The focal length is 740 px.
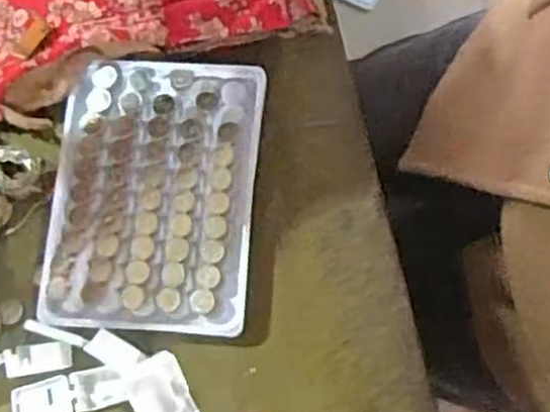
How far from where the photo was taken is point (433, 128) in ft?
1.645

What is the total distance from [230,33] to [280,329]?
14.5cm

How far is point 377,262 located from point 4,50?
201mm

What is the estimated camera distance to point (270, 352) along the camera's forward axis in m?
0.334

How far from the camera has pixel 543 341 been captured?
38.8 cm

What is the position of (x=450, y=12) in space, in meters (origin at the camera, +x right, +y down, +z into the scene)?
(0.273, -0.300, 1.145)

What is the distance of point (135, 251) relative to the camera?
33.7 centimetres

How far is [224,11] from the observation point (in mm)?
363

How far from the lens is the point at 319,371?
0.327 meters

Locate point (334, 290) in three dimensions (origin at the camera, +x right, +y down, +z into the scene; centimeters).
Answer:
(2.7, 3.9, 33.6)

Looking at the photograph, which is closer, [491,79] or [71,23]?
[71,23]

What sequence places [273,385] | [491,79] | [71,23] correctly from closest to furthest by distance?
1. [273,385]
2. [71,23]
3. [491,79]

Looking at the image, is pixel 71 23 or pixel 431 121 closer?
pixel 71 23

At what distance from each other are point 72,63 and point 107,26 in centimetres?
2.4

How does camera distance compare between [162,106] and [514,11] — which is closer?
[162,106]

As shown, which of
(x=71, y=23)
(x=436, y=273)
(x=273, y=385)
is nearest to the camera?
(x=273, y=385)

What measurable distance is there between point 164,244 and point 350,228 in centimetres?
8.6

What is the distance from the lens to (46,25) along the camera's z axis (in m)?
0.361

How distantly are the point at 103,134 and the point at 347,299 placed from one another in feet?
0.455

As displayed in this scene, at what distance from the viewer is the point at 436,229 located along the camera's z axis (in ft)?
1.734

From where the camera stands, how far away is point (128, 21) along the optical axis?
1.179ft

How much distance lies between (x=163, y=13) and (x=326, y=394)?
19.6 centimetres

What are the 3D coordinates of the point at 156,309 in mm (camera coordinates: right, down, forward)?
(-53, 47, 335)
